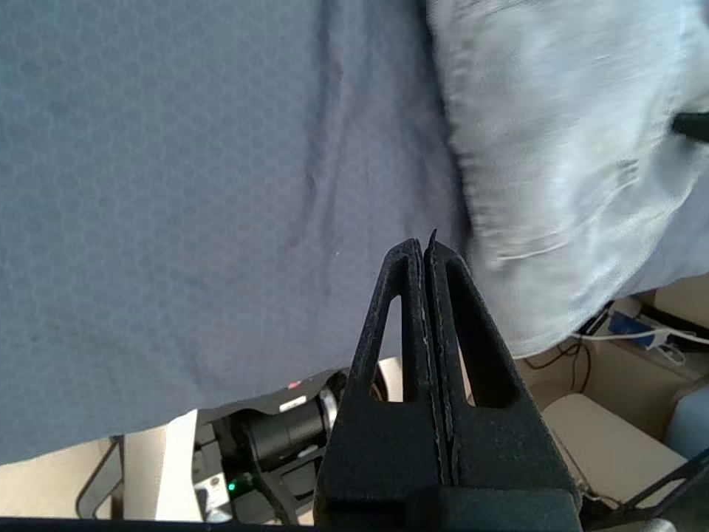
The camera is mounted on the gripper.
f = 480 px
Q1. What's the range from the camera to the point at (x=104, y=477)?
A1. 62.6 cm

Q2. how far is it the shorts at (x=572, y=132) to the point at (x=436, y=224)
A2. 9.5 cm

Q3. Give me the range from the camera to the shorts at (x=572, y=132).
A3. 26.4 cm

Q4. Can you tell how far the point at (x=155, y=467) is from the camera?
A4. 62.3 cm

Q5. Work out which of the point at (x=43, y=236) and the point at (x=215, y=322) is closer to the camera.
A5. the point at (x=43, y=236)

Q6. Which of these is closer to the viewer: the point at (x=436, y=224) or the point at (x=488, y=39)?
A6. the point at (x=488, y=39)

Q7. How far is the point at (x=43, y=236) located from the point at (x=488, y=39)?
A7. 22.4 cm

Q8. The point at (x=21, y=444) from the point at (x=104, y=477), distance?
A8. 46.0 cm

